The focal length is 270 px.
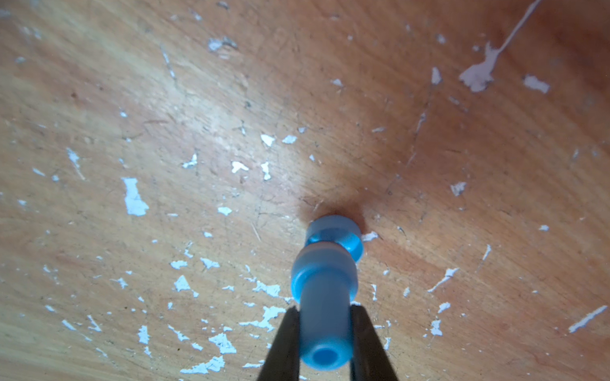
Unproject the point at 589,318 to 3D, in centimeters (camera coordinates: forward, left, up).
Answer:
(15.2, -17.1, -7.2)

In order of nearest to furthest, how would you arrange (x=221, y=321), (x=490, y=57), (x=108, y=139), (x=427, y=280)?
1. (x=490, y=57)
2. (x=108, y=139)
3. (x=427, y=280)
4. (x=221, y=321)

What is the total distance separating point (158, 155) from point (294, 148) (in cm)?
5.2

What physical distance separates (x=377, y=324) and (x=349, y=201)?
90 mm

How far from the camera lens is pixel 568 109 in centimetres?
8.5

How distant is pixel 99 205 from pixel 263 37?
0.326 ft

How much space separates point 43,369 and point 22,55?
22.0cm

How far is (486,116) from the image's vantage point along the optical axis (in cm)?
8.8

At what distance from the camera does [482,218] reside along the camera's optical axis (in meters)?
0.114

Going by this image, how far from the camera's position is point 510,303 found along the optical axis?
14.7cm

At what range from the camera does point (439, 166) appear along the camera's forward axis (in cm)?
10.1

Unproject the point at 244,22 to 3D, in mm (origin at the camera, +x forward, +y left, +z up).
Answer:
(78, 18, 47)

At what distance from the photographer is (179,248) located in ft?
0.444

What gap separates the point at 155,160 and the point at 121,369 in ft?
0.584

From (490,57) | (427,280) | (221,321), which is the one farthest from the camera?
(221,321)

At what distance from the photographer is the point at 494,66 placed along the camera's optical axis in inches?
3.11

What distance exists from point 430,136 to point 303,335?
0.077 m

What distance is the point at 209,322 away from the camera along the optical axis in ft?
0.559

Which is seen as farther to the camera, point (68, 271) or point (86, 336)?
point (86, 336)

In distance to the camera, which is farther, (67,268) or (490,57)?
(67,268)

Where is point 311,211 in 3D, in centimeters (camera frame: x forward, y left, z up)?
(11.8, -0.4, -0.8)

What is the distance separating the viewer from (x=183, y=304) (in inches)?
6.34

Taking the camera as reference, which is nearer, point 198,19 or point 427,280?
point 198,19
